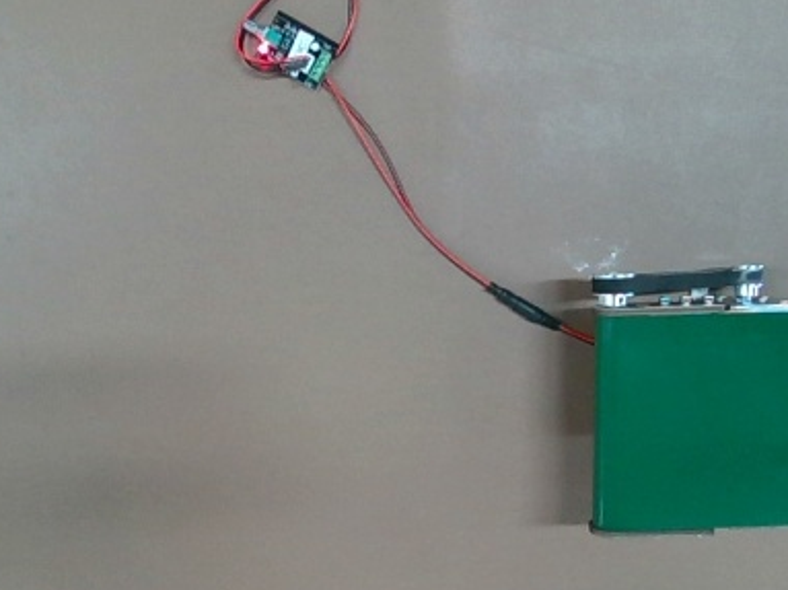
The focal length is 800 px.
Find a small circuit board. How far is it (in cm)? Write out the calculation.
Location: (305, 52)
Edge pixels: (264, 32), (328, 68)
Apparent size = sqrt((328 - 264)^2 + (68 - 32)^2) = 73 px
True size ≈ 5.1 cm
Depth = focal length * true size / apparent size = 800 * 5.1 / 73 = 55.9 cm
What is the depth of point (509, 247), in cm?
58.2
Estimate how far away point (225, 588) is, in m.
0.64
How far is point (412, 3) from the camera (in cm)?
55.4
